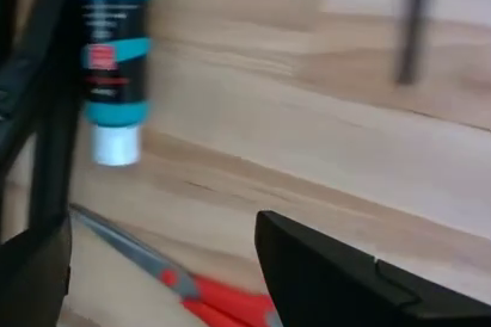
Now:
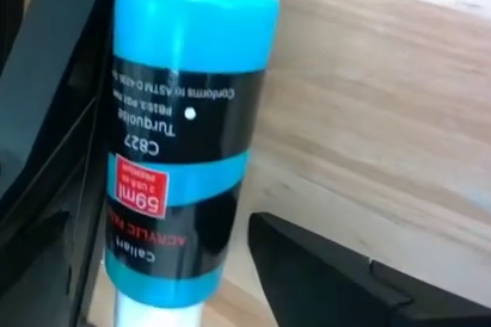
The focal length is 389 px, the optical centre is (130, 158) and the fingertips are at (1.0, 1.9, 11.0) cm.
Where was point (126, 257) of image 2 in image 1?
[98, 98]
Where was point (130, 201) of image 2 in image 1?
[99, 64]
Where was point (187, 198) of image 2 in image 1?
[124, 54]
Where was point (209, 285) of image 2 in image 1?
[142, 111]
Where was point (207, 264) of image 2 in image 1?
[138, 92]
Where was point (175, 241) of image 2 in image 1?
[122, 77]
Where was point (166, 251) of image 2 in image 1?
[119, 83]
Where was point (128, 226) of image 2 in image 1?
[98, 79]
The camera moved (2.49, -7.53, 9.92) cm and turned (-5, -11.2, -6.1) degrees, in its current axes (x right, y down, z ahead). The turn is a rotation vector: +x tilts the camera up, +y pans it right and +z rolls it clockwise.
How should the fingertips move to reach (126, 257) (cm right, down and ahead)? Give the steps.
Match in image 1: (98, 98)
Lens distortion: small
Without the rotation = (98, 98) rotated by (5, 11.2, 6.1) degrees = (183, 63)
Shift in y = 63 - 257 = -194 px
Pixels from centre = 63 - 158 = -95 px
Depth = (focal length * move down - pixels from centre * move ahead) / shift = (389 * (-7.53) - (-95) * 9.92) / (-194) = (-2929.17 - (-942.4)) / (-194) = -1986.77 / (-194) = 10.2 cm
Right of the camera = (x - centre x) * depth / focal length = (126 - 130) * 10.2 / 389 = -0.1 cm
Down from the camera = (y - centre y) * depth / focal length = (257 - 158) * 10.2 / 389 = 2.6 cm
From the fingertips = (right, down, depth) - fingertips = (-0.1, 2.6, 10.2) - (1.0, 1.9, 11.0) = (-1.1, 0.7, -0.8) cm
Between the fingers? yes
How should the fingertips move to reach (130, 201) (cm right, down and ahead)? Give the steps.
Match in image 1: (99, 64)
Lens distortion: small
Without the rotation = (99, 64) rotated by (5, 11.2, 6.1) degrees = (188, 28)
Shift in y = 28 - 201 = -173 px
Pixels from centre = 28 - 158 = -130 px
Depth = (focal length * move down - pixels from centre * move ahead) / shift = (389 * (-7.53) - (-130) * 9.92) / (-173) = (-2929.17 - (-1289.6)) / (-173) = -1639.57 / (-173) = 9.5 cm
Right of the camera = (x - centre x) * depth / focal length = (130 - 130) * 9.5 / 389 = 0.0 cm
Down from the camera = (y - centre y) * depth / focal length = (201 - 158) * 9.5 / 389 = 1.1 cm
From the fingertips = (right, down, depth) - fingertips = (0.0, 1.1, 9.5) - (1.0, 1.9, 11.0) = (-1.0, -0.8, -1.5) cm
Between the fingers? maybe
